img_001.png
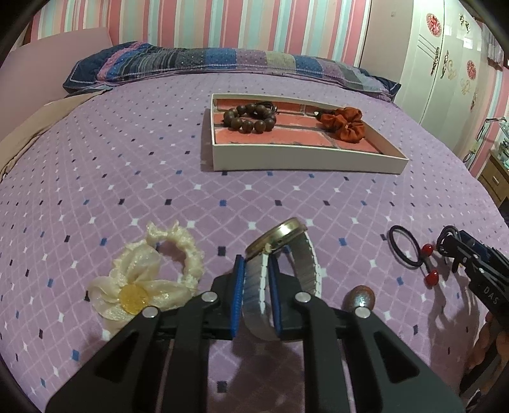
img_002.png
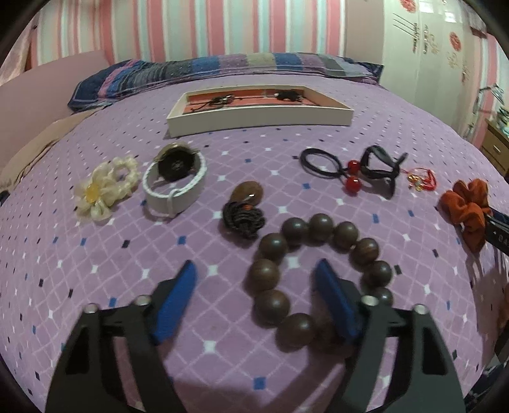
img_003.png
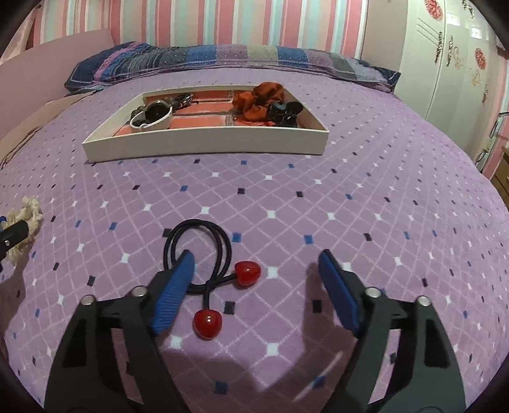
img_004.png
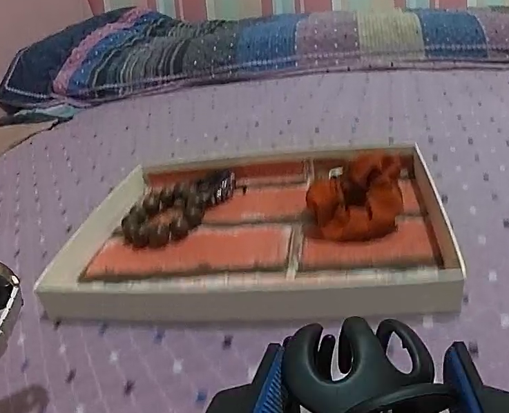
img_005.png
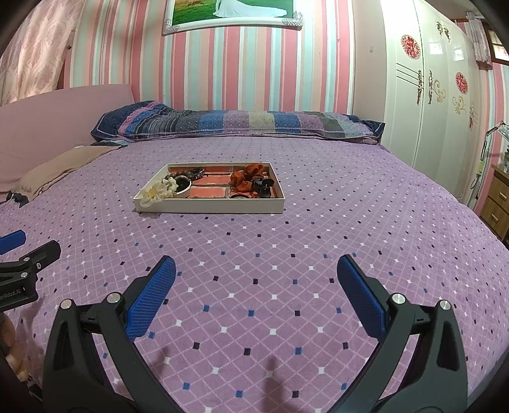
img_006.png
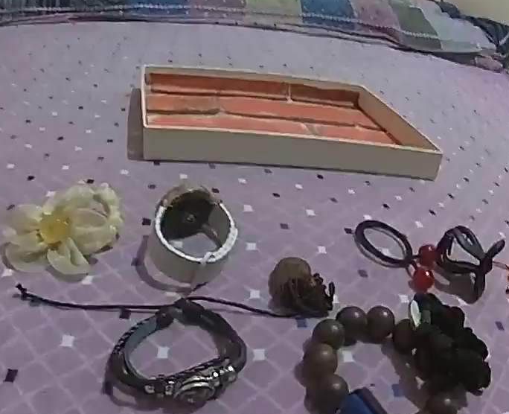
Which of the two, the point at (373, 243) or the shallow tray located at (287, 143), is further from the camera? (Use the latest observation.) the shallow tray located at (287, 143)
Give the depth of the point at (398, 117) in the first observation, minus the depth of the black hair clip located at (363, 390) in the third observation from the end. 57 cm
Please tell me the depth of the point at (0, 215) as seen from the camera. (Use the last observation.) 31 cm
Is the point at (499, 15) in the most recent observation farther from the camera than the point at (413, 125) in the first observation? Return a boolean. true
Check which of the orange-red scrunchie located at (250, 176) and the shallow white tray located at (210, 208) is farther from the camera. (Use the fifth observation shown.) the orange-red scrunchie
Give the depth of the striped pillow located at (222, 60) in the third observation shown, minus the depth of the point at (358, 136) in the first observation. 49 cm
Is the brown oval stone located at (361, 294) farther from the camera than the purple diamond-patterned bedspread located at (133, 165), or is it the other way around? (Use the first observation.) the purple diamond-patterned bedspread
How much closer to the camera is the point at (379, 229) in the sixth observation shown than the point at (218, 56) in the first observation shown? 41 cm
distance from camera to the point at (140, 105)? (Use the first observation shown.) 41 cm
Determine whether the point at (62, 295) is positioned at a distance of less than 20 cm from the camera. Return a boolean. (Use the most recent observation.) false
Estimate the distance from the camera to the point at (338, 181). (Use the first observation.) 23 cm
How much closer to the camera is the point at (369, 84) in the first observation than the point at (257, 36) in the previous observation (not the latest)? 37 cm
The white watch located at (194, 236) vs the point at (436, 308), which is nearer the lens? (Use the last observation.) the point at (436, 308)
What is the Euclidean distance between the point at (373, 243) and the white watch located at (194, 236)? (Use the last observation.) 14 cm
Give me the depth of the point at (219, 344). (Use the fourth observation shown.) 27 cm
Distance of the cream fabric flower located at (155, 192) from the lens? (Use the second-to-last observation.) 38 cm
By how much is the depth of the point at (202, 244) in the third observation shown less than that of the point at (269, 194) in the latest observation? 27 cm
